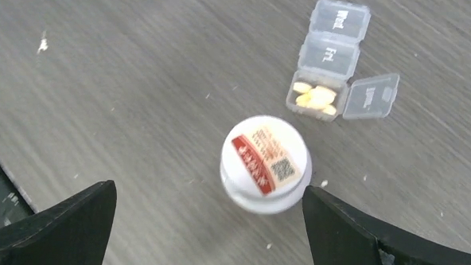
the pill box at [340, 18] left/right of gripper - Right
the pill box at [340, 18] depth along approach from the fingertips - 15.3 cm
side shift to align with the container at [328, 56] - Right by 8.6 cm
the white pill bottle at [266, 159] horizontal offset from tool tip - Right by 2.7 cm
